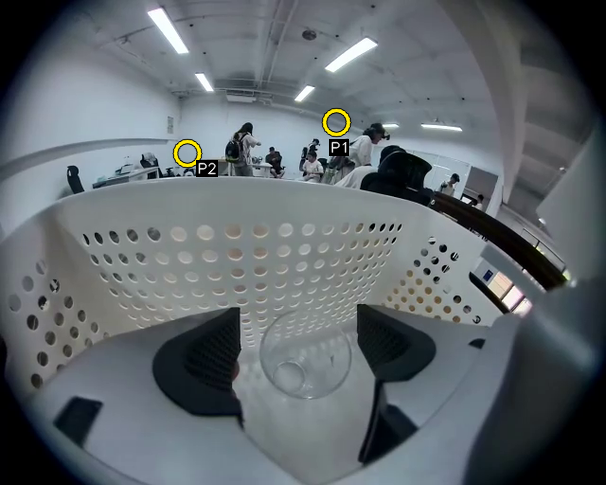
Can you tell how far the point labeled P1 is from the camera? 4.92 meters, roughly.
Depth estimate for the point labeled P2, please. Maybe 4.00 meters.
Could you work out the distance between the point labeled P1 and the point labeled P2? I get 5.97 meters.
